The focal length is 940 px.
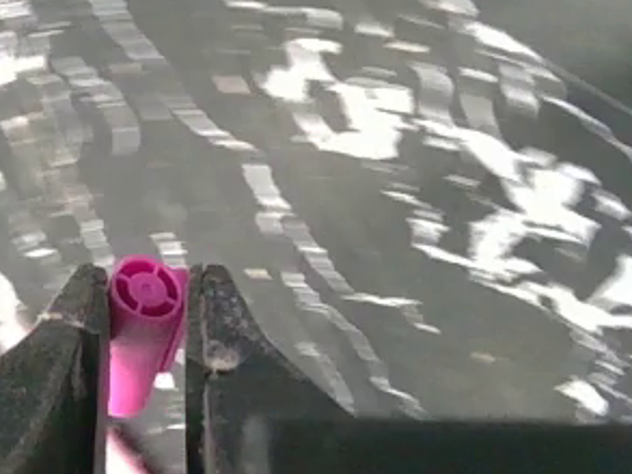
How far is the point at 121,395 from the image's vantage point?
0.158 meters

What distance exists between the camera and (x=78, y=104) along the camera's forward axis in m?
0.320

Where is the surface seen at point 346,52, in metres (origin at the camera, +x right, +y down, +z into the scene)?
(0.008, -0.052, 0.265)

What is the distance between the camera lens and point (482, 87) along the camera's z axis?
25.1 cm

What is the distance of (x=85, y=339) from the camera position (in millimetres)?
108

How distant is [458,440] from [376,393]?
0.270 m

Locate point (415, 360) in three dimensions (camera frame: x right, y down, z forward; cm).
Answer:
(2.9, 3.7, 29.1)

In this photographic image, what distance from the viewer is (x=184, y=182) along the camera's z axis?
0.309 m

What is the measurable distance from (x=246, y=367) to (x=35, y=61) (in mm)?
254

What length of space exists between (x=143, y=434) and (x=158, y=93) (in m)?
0.139

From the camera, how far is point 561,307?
26.3cm

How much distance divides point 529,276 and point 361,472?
0.774ft

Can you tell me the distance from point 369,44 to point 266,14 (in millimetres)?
34

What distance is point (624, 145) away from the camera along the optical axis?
23.9 cm

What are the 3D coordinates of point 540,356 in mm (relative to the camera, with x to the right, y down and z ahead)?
(61, 33, 270)

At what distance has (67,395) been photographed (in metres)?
0.092

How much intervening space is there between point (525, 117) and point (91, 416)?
0.171 meters

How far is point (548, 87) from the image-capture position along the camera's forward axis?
0.243m
